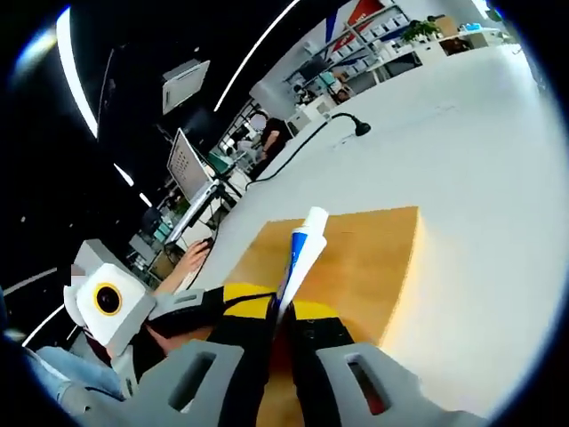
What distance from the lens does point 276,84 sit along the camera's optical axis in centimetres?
464.3

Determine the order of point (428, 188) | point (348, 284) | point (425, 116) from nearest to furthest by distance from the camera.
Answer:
point (348, 284)
point (428, 188)
point (425, 116)

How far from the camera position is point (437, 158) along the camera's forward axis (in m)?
0.145

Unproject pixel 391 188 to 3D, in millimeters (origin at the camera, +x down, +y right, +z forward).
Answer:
(-28, 118, 177)

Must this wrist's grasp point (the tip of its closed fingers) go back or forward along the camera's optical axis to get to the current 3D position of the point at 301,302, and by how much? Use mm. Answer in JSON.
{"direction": "back", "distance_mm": 26}

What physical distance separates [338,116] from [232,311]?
1.291ft

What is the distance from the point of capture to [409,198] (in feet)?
0.486

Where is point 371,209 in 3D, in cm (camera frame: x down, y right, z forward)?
(-0.5, 9.3, 18.0)

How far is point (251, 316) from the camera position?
0.280 ft

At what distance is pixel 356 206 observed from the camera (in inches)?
7.90

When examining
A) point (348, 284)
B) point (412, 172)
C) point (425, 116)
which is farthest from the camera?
point (425, 116)

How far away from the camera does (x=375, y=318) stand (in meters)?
0.077

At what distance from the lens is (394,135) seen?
0.803 feet

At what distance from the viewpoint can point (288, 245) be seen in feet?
0.624

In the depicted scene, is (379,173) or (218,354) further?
(379,173)

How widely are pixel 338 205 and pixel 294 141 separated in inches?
27.53

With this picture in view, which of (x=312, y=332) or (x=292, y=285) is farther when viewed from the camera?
(x=292, y=285)

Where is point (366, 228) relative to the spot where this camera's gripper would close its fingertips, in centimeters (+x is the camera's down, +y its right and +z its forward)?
(-4.5, 5.2, 0.2)

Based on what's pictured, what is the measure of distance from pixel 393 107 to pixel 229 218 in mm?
594

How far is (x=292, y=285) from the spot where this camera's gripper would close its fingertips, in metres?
0.024

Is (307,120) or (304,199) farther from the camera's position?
(307,120)

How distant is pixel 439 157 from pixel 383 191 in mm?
80

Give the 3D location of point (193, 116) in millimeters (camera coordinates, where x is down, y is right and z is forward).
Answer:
(-1068, -966, 1689)

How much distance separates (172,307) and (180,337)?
0.118 feet

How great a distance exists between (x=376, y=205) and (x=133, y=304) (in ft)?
0.820

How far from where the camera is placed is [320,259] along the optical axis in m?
0.142

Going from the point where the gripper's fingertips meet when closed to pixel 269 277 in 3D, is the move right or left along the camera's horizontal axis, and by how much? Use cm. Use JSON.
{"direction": "left", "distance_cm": 2.3}
